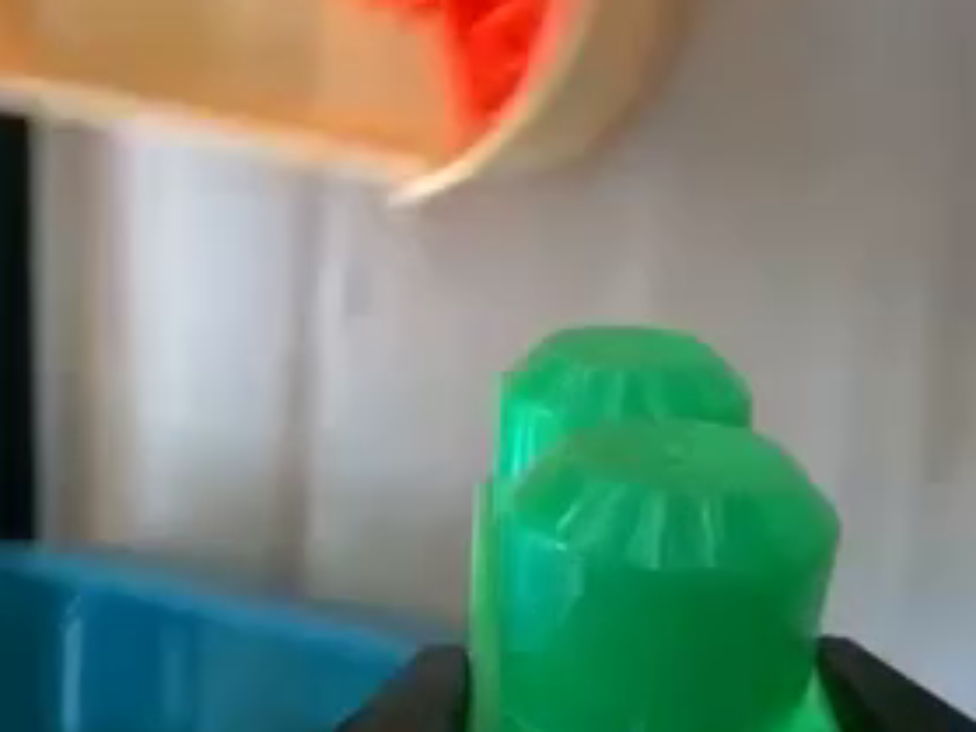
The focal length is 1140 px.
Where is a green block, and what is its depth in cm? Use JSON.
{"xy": [652, 726], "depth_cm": 8.4}
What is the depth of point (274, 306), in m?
0.298
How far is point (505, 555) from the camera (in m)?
0.088
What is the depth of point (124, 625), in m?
0.330
